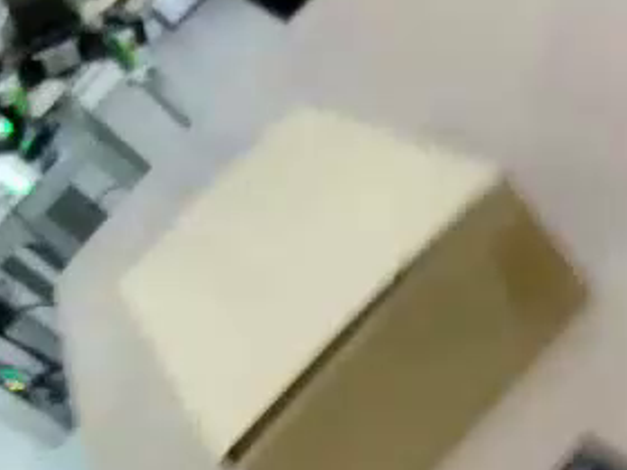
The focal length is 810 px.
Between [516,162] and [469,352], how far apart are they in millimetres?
178

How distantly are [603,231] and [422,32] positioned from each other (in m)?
0.374

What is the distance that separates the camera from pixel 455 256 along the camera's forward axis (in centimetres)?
35.7

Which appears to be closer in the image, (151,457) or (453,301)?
(453,301)

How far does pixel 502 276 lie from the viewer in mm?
369

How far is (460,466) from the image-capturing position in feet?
1.251

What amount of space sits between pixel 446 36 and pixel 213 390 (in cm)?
43.5

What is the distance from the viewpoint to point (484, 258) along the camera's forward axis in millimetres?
363

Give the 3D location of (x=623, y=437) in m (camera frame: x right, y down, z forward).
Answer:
(0.135, 0.082, 0.328)

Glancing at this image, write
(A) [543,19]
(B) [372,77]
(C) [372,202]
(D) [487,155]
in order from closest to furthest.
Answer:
(C) [372,202] < (D) [487,155] < (A) [543,19] < (B) [372,77]

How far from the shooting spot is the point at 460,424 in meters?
0.390

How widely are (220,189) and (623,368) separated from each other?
0.298 metres

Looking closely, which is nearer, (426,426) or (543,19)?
(426,426)

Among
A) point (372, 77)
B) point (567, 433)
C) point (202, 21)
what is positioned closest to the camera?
point (567, 433)

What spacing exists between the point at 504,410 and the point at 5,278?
214.5cm

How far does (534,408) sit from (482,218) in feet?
0.312

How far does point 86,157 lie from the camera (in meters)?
2.226

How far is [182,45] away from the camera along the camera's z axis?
5149 mm

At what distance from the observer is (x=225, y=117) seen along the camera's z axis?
96.2 centimetres

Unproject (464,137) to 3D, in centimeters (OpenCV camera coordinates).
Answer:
(10.8, -7.1, 57.4)

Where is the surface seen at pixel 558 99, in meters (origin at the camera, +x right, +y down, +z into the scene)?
(0.164, -0.093, 0.526)

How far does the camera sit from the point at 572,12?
58.7 cm
